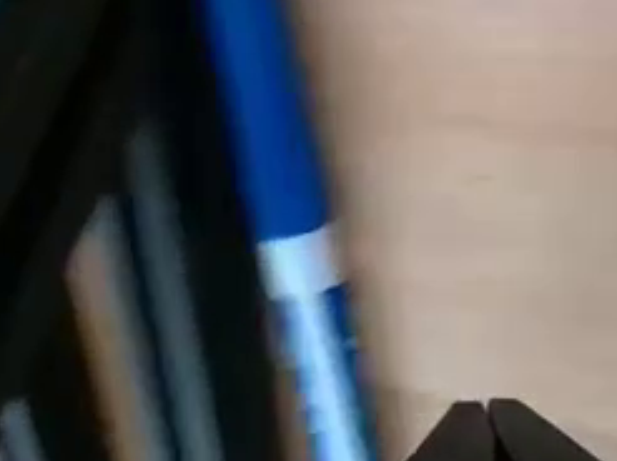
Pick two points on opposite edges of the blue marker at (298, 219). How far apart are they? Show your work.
Real span ≈ 1.2 cm
Endpoints: (255, 229), (326, 213)
Span in the image = √((326 − 255)² + (229 − 213)²) = 73 px
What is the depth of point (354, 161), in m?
0.128
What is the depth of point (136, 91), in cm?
11.6
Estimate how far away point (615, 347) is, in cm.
11.8
